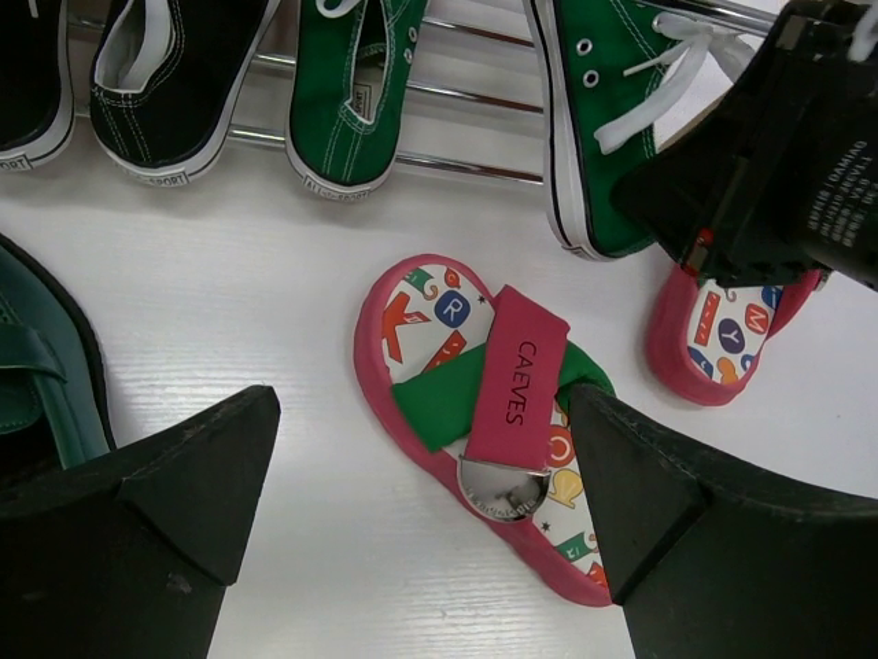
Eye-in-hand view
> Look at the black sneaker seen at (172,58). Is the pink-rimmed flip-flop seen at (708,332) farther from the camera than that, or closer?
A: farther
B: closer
A
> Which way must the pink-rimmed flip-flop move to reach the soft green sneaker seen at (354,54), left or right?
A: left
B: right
A
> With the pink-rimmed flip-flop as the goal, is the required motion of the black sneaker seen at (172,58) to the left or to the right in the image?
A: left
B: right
B
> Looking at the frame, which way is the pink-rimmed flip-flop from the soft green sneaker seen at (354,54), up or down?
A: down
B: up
A
